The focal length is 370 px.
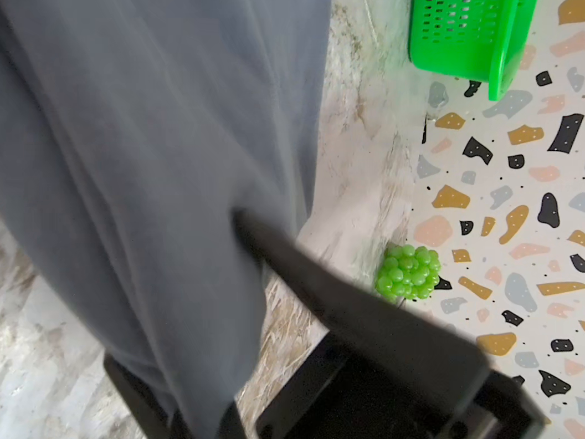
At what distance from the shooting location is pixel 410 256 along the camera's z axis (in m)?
0.588

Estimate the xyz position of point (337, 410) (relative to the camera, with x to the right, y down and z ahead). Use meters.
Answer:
(0.014, 0.065, 0.145)

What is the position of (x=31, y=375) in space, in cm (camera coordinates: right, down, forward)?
(-10.9, 6.2, 13.9)

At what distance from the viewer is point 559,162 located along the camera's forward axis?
2.074 ft

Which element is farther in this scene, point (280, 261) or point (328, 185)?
point (328, 185)

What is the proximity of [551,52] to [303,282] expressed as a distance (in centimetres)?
64.5

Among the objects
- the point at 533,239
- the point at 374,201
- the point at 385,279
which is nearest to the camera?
the point at 374,201

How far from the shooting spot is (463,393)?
107 millimetres

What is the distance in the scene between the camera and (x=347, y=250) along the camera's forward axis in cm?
44.8

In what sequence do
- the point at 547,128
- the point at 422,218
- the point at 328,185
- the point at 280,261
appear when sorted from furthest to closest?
the point at 422,218
the point at 547,128
the point at 328,185
the point at 280,261

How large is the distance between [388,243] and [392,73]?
243 mm

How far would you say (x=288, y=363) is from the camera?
14.83 inches

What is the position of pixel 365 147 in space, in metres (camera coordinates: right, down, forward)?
(0.074, -0.073, 0.422)

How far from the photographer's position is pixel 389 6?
391 millimetres

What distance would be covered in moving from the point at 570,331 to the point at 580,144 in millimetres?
269

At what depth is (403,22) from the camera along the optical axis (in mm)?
437

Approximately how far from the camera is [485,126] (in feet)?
2.156

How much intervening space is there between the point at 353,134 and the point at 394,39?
0.392 feet

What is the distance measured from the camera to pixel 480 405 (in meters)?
0.126

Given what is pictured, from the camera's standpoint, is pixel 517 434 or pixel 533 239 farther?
pixel 533 239

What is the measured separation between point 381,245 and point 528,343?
34.1cm

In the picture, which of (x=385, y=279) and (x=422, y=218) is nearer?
(x=385, y=279)

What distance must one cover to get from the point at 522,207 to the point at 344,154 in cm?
41.8
